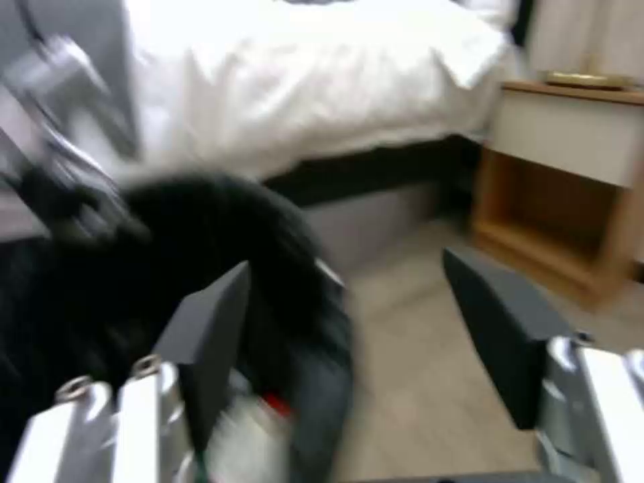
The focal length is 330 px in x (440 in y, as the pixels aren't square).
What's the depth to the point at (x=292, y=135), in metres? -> I'd estimate 0.71 m.
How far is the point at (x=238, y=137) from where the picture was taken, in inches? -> 25 in from the camera.
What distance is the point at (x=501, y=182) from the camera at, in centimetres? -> The camera is 118 cm from the point at (x=501, y=182).
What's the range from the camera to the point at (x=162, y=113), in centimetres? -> That's 56 cm.
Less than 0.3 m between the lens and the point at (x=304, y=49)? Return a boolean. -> False
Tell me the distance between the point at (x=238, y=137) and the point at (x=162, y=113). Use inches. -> approx 6 in
